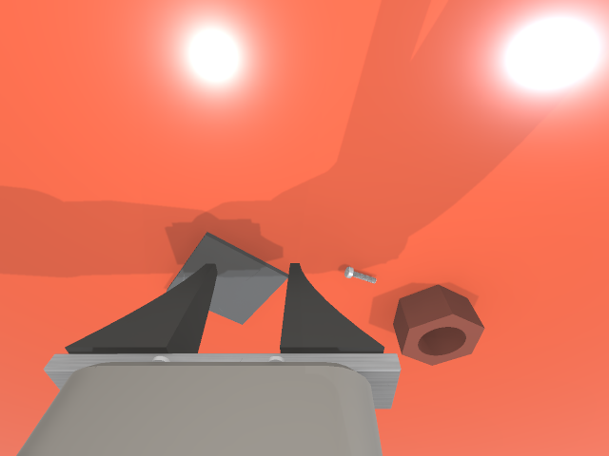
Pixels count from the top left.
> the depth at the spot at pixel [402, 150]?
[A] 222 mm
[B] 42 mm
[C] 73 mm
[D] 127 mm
[D]
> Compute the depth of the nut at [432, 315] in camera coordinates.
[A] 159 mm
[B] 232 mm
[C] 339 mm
[A]
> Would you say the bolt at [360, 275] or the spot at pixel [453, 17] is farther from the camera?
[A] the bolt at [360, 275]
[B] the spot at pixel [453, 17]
[A]
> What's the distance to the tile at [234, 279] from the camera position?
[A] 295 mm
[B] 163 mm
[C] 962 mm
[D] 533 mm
[B]
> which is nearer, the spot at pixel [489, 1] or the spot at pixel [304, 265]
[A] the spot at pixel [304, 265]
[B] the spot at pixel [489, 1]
[B]
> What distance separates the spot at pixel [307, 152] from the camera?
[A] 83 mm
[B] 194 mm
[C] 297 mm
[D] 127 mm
[D]
